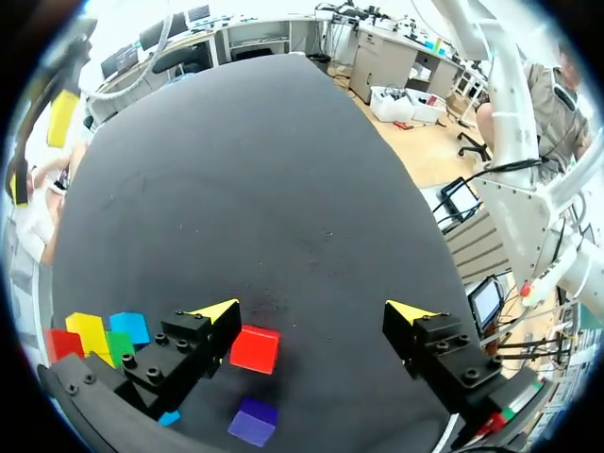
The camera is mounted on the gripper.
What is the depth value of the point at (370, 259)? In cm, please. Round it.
About 18 cm from the camera.

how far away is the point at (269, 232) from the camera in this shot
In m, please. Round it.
Estimated at 0.18 m.

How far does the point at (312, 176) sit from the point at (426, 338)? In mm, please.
188 mm

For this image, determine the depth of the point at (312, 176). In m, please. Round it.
Estimated at 0.21 m.

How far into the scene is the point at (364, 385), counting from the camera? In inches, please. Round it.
5 in from the camera.

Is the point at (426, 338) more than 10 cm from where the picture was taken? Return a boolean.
False

